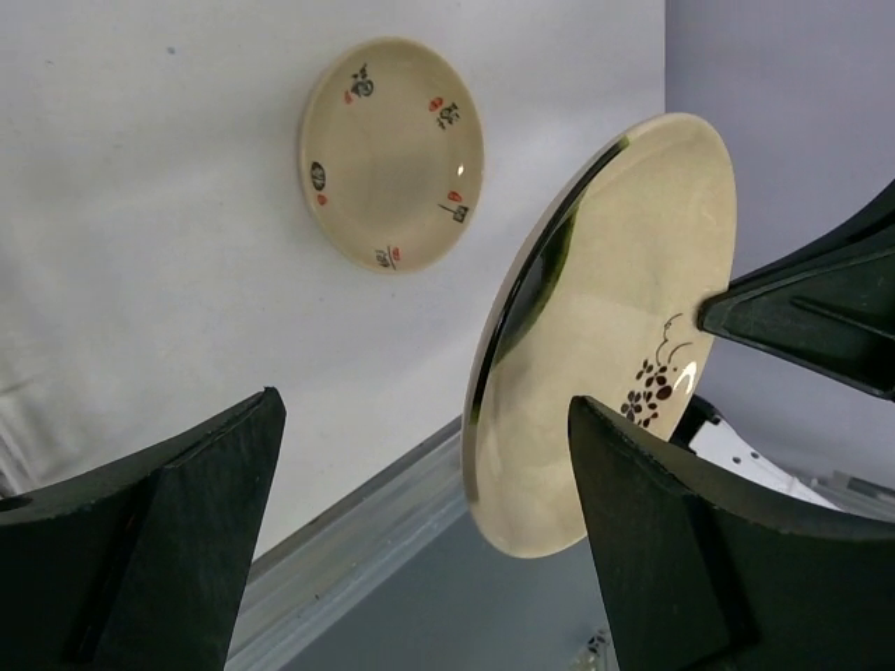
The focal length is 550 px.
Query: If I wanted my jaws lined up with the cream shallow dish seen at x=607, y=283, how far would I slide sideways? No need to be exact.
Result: Right: 6 cm
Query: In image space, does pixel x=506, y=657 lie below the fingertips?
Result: Yes
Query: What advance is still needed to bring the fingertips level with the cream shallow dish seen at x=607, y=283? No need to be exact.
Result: 6 cm
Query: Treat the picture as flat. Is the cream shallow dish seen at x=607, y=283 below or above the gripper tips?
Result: Above
